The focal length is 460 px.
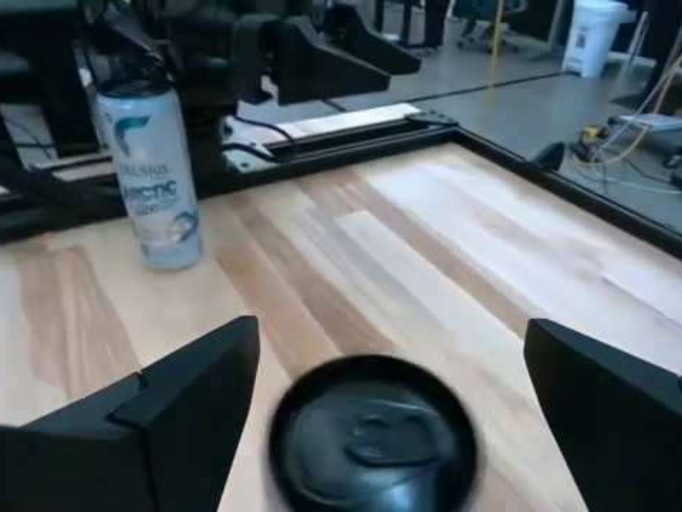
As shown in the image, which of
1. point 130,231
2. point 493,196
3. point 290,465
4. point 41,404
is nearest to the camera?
point 290,465

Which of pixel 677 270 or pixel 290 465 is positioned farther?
pixel 677 270

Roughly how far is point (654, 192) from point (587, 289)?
2.534 metres

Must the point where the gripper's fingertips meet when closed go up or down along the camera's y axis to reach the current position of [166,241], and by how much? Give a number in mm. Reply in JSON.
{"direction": "up", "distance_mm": 32}

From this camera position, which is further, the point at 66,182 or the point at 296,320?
the point at 66,182

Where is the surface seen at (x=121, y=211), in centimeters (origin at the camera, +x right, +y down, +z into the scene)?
(-23.1, -4.7, 49.0)

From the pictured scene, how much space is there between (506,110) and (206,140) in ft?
10.989

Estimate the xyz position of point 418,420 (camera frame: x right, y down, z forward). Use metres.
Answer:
(0.021, 0.044, 0.123)

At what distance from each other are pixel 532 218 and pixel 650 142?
302.2 centimetres

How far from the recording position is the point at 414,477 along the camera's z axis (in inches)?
4.33

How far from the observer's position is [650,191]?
2.458 m

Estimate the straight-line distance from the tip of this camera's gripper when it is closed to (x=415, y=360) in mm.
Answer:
245

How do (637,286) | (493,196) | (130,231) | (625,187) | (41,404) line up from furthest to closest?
(625,187) > (493,196) > (130,231) > (637,286) > (41,404)

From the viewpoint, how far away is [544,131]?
3049 mm

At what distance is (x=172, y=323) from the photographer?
1.206 ft

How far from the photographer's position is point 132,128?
339 millimetres

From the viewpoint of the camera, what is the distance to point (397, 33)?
453.6 cm

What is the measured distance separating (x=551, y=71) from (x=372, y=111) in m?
4.250

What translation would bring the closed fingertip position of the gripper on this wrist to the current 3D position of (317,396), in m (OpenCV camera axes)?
(-0.020, 0.019, 0.018)

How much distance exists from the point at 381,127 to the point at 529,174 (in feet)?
0.724

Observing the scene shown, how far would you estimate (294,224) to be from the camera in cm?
49.4

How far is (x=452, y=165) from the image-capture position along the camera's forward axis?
625 mm

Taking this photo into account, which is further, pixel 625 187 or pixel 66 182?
pixel 625 187

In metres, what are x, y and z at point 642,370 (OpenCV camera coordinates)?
(0.051, 0.019, 0.076)

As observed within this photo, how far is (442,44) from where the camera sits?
483.4 centimetres

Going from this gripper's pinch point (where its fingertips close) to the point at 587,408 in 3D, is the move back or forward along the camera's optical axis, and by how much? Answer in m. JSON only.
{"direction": "back", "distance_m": 0.028}

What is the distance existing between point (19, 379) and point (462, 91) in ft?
12.588
